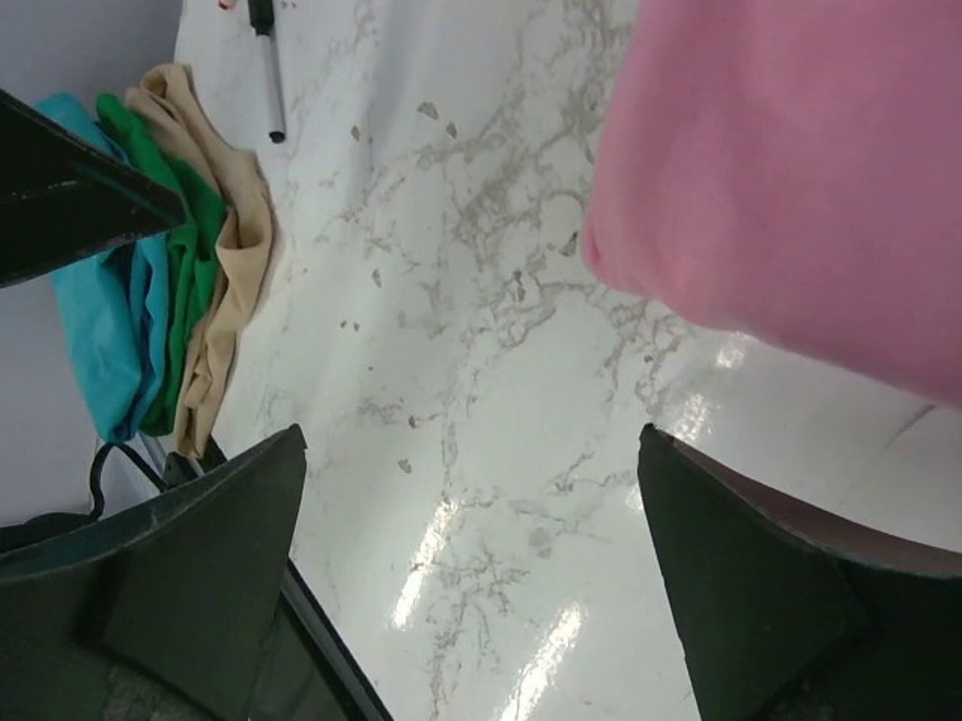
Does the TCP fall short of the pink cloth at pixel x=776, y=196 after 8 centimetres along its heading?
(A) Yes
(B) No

B

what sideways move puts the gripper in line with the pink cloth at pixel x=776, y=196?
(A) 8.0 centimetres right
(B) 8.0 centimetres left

A

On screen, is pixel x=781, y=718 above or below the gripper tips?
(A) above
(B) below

B

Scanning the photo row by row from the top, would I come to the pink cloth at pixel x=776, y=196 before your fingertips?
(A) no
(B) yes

B

